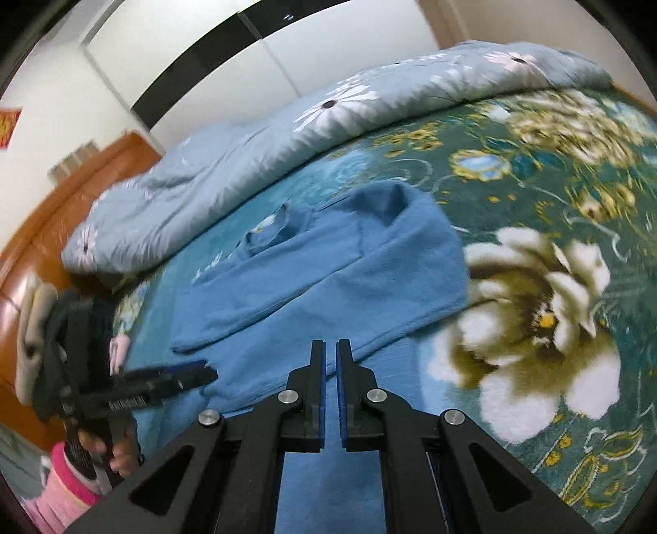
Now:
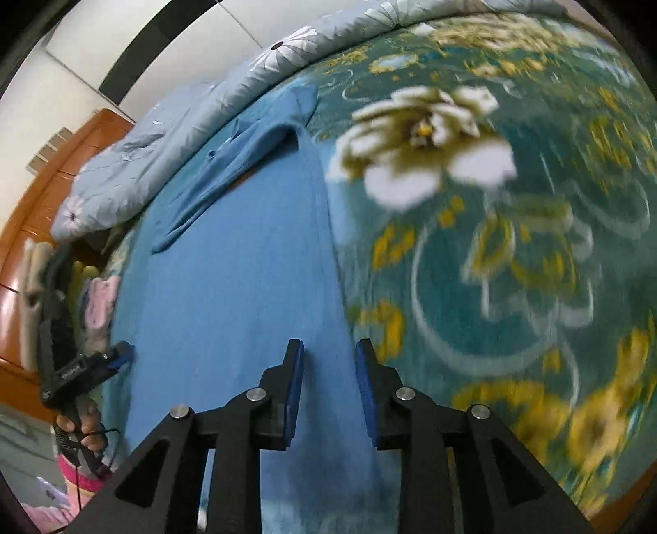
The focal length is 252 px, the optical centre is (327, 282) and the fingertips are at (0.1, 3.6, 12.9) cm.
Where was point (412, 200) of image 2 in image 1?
[527, 434]
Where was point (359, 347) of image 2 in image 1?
out of view
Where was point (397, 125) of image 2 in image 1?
[514, 301]
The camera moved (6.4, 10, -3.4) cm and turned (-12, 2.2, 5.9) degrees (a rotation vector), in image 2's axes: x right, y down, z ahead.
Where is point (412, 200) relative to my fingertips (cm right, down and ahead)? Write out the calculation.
Match in image 1: (527, 434)
Lens distortion: too large to triangulate
Depth by eye: about 13.9 cm
Right of the camera: about 5.0 cm
Down from the camera: about -4.9 cm
Offset = (right, down, depth) - fingertips = (5.0, -4.9, 13.9) - (0.1, 3.6, 12.9) = (4.9, -8.5, 1.0) cm
Between the fingers? no
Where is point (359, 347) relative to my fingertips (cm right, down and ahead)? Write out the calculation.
Match in image 1: out of view, so can't triangulate
Depth by eye: about 11.2 cm
Right of the camera = (x - centre x) * depth / focal length = (359 - 327) * 11.2 / 252 = 1.4 cm
Down from the camera = (y - centre y) * depth / focal length = (347 - 282) * 11.2 / 252 = 2.9 cm
Offset = (right, down, depth) - fingertips = (1.4, 2.9, 11.2) - (0.1, 3.6, 12.9) = (1.3, -0.7, -1.7) cm
Between the fingers? maybe
